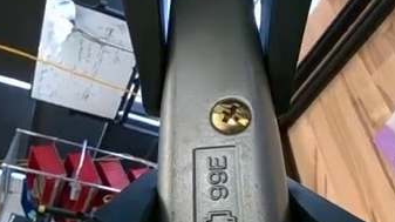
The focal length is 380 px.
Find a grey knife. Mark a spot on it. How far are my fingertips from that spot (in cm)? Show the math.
Where the fingertips would meet: at (215, 192), depth ≈ 11.0 cm
Grey knife: at (221, 203), depth ≈ 8.0 cm
Ahead = object depth - fingertip depth = 8.0 - 11.0 = -3.0 cm
Right of the fingertips ≈ -0.2 cm
Down from the fingertips ≈ -0.3 cm
Total distance = √(ahead² + right² + down²) = √((-3.0)² + (-0.2)² + (-0.3)²) = 3.0 cm
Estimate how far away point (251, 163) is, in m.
0.085
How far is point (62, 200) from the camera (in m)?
3.663
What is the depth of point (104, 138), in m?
3.986
